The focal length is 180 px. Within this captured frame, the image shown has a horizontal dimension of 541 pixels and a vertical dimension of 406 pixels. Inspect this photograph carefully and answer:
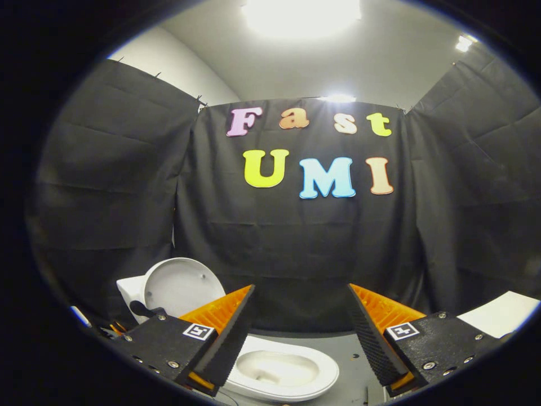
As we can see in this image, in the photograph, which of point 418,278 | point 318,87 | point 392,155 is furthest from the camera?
point 318,87

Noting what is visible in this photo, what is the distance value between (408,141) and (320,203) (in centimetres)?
94.0

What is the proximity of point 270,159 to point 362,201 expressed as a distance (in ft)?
2.424

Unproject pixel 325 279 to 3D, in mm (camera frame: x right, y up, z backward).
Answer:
(340, -584, -1055)

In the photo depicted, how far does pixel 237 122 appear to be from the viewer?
143.0 cm

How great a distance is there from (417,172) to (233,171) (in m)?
1.335

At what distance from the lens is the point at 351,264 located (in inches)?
40.90

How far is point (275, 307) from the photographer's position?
109.1 centimetres

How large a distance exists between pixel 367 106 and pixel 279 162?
1.035 m

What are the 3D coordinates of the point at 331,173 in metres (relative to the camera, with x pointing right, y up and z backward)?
(0.409, 0.231, -1.182)

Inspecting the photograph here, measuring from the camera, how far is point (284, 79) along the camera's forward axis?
7.095ft

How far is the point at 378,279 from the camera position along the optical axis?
0.975 m

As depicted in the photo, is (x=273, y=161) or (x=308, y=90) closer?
(x=273, y=161)

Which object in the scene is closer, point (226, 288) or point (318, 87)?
point (226, 288)

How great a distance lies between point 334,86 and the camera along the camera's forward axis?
2.092 meters

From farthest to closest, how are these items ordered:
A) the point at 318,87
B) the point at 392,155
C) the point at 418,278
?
the point at 318,87 > the point at 392,155 > the point at 418,278

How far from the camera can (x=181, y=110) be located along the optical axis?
1.258 meters

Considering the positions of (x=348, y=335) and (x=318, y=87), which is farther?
(x=318, y=87)

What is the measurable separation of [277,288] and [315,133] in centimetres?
132.8

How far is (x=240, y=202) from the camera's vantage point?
4.152ft

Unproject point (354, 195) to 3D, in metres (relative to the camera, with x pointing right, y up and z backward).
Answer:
(0.550, 0.056, -1.114)

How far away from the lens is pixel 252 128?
1402mm

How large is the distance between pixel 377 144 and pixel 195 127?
5.149 ft
